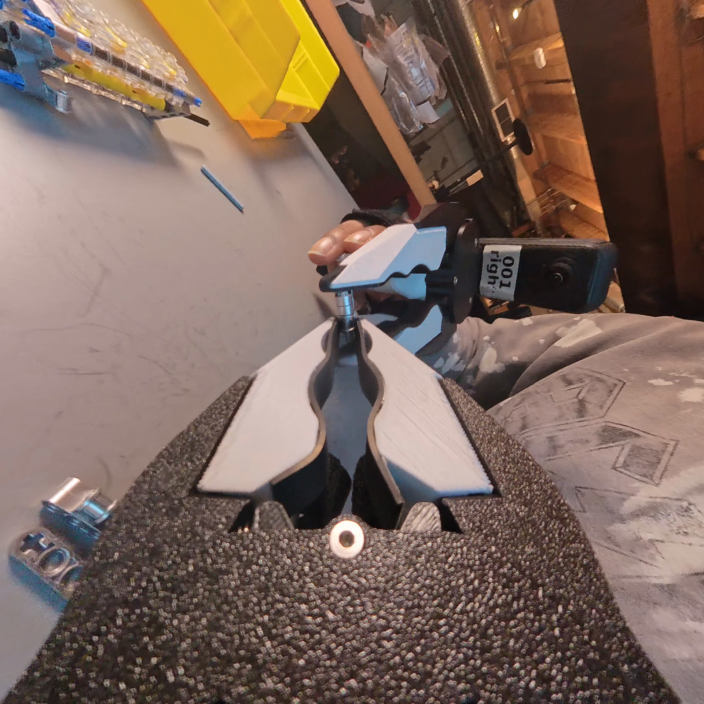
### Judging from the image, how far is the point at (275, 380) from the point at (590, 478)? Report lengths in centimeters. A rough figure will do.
27 centimeters

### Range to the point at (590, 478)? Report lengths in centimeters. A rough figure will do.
24 centimeters

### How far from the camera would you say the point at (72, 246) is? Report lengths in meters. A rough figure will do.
0.13 meters

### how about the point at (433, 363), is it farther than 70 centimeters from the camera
no

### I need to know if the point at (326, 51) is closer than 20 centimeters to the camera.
no

